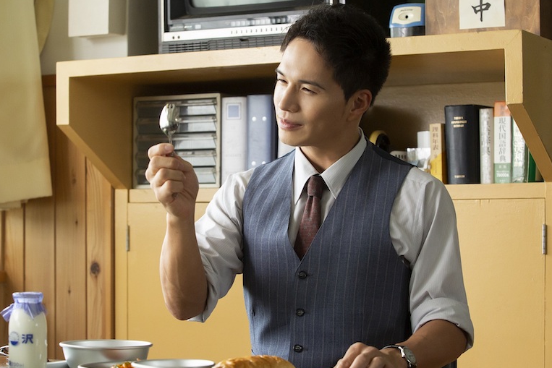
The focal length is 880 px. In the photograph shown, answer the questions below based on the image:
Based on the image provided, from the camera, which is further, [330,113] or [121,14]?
[121,14]

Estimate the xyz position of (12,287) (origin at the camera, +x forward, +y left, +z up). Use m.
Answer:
(2.93, 0.88, -0.34)

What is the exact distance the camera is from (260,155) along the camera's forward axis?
2.52 meters

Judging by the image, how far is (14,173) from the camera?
2.71 m

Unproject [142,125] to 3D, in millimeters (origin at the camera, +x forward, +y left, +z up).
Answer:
(2775, 421, 184)

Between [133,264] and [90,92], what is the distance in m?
0.53

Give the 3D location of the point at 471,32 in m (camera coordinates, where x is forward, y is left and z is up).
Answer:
(2.15, -0.47, 0.37)

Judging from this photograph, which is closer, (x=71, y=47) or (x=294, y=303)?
(x=294, y=303)

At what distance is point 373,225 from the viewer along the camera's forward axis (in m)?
1.58

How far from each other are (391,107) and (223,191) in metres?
1.02

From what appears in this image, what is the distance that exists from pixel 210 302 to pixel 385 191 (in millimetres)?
380

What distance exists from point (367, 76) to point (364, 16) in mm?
109

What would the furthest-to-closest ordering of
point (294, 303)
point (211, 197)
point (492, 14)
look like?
1. point (211, 197)
2. point (492, 14)
3. point (294, 303)

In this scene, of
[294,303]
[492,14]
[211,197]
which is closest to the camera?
[294,303]

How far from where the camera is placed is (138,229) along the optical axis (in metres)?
2.69

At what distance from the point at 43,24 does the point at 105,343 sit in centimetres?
189

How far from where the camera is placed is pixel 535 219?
2.20 metres

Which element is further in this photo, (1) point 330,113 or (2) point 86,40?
(2) point 86,40

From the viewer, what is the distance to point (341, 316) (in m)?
1.55

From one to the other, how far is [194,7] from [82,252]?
875mm

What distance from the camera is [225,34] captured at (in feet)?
8.02

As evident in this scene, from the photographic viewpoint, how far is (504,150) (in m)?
2.26

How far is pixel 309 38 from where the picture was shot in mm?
1602
